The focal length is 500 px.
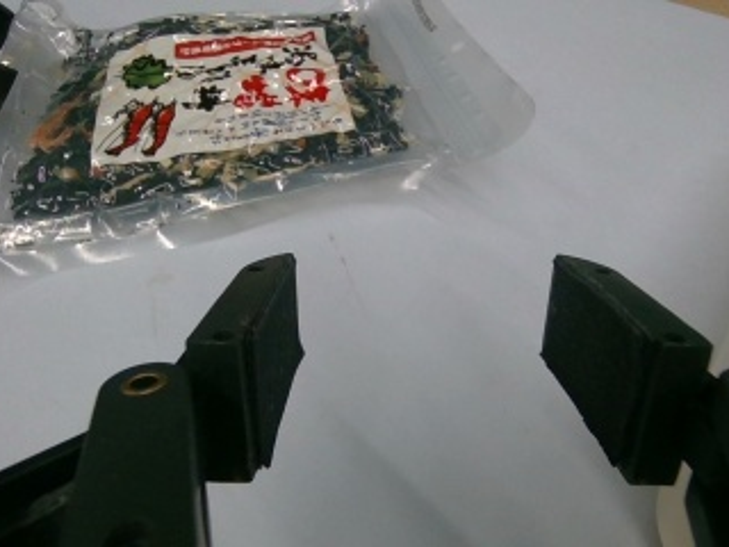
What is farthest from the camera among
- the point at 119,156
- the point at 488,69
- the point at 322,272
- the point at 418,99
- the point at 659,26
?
the point at 659,26

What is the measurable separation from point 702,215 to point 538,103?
0.329ft

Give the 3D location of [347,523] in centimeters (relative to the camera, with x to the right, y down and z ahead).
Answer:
(-0.5, 7.1, 14.0)

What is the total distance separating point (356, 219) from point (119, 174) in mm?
104

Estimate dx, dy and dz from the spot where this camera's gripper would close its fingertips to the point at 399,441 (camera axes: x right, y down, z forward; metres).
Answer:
(-0.001, 0.044, 0.043)

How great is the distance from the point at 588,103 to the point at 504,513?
0.717ft

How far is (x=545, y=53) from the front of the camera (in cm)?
29.5

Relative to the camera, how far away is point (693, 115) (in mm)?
257

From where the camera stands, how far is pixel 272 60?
26.7 centimetres

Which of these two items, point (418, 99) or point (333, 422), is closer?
point (333, 422)

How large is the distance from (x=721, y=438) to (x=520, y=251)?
14.2 centimetres

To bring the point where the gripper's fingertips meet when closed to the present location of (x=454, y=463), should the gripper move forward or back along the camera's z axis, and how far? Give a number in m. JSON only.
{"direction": "forward", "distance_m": 0.038}

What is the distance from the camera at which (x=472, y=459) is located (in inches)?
5.95

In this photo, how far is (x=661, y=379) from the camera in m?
0.072

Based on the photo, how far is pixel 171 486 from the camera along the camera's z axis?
0.171 feet

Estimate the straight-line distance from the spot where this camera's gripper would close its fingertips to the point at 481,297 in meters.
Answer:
0.083

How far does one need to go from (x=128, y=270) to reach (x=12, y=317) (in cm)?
4.3

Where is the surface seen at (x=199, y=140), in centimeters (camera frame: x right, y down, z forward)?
(-7.4, -6.0, 22.5)

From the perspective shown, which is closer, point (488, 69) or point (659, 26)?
point (488, 69)

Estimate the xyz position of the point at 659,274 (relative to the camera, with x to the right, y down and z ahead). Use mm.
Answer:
(118, 0, 194)

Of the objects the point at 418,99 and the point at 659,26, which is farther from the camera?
the point at 659,26

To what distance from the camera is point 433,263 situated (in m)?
0.199

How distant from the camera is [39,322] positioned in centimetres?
18.5

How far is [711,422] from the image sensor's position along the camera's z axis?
6.8 cm

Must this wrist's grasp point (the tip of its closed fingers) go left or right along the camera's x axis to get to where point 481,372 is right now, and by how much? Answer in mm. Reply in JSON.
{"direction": "right", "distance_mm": 28}

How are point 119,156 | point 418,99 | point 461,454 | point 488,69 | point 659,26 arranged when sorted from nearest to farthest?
point 461,454
point 119,156
point 418,99
point 488,69
point 659,26
